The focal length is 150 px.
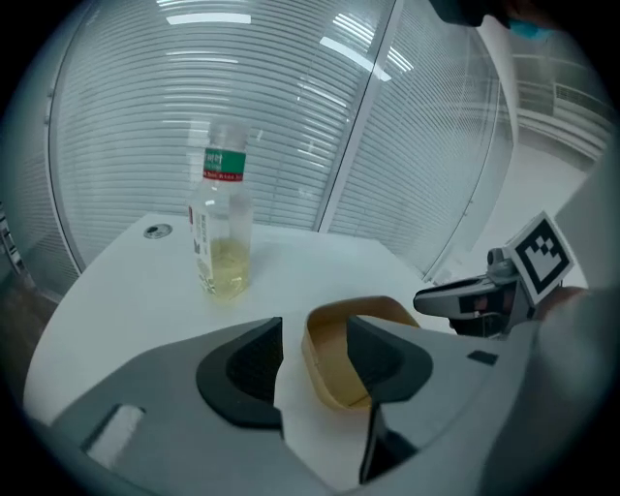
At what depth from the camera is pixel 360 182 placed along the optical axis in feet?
1.484

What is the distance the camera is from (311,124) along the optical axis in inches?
12.59

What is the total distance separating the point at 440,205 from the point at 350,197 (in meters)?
0.607

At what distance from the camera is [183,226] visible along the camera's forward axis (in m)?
0.281

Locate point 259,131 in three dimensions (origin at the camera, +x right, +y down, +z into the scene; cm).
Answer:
(-12.8, -28.7, 29.4)

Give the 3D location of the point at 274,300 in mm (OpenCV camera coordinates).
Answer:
(-53, 78, 202)

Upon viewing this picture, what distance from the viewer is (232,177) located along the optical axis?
0.117 meters

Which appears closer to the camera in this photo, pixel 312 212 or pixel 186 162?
pixel 186 162

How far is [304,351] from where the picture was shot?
139 mm

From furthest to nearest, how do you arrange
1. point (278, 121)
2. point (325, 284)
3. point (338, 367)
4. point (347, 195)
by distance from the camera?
1. point (347, 195)
2. point (278, 121)
3. point (325, 284)
4. point (338, 367)

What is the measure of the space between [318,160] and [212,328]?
440 mm

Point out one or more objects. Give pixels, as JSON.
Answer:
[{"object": "clear bottle", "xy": [222, 232]}]

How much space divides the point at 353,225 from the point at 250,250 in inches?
15.36

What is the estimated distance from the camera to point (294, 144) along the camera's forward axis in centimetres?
33.8

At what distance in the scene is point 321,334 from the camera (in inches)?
6.88

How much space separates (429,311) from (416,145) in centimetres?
60.5

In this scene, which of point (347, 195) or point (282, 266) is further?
point (347, 195)

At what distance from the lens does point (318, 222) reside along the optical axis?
475mm
